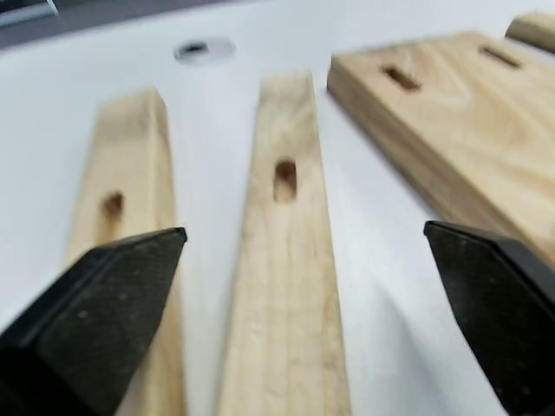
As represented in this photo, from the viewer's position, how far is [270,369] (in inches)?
3.35

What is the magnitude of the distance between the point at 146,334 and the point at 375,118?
6.73 inches

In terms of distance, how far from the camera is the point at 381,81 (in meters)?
0.18

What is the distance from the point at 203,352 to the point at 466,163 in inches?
5.77

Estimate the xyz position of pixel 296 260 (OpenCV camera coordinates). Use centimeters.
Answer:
(0.4, 1.6, 10.7)

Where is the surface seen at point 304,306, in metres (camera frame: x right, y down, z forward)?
(0.006, 0.031, 0.096)

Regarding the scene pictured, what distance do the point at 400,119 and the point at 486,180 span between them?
58mm

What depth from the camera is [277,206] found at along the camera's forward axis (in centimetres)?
12.5

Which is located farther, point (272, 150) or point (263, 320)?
point (272, 150)

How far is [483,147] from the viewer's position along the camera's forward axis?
5.29 inches

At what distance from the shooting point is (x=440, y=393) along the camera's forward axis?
95 millimetres

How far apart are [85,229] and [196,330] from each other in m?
0.07

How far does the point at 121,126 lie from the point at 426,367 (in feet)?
0.67

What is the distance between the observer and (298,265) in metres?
0.11

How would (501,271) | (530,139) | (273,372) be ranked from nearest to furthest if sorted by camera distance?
1. (501,271)
2. (273,372)
3. (530,139)

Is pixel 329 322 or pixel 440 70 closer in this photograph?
pixel 329 322

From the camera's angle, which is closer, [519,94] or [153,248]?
[153,248]

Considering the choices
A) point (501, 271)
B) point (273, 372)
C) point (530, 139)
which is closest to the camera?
point (501, 271)

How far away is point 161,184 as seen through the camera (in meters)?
0.14

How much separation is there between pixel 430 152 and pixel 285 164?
0.252ft

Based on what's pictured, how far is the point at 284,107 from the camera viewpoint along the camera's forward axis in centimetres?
18.0

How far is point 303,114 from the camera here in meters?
0.17

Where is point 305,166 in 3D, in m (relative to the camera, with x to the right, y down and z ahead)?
(0.010, -0.030, 0.143)
